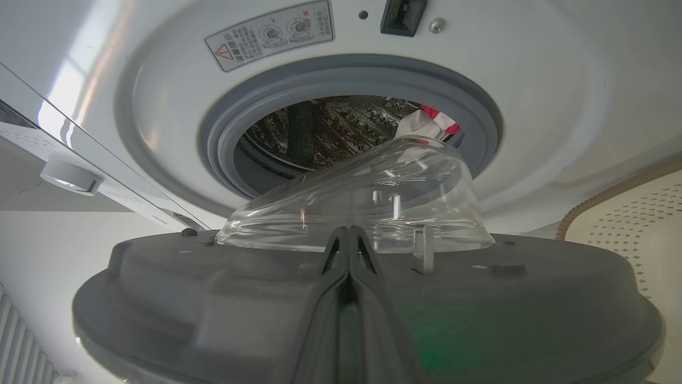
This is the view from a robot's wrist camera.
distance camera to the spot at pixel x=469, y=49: 15.7 cm.
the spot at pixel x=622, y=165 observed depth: 27.2 cm.
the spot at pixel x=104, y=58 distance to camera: 14.6 cm.
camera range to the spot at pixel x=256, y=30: 14.4 cm.
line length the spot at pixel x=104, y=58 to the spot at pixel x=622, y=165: 46.9 cm.
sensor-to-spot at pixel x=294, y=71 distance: 17.3 cm.
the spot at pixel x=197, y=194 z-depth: 34.3 cm.
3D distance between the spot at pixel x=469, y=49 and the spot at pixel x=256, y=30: 12.7 cm.
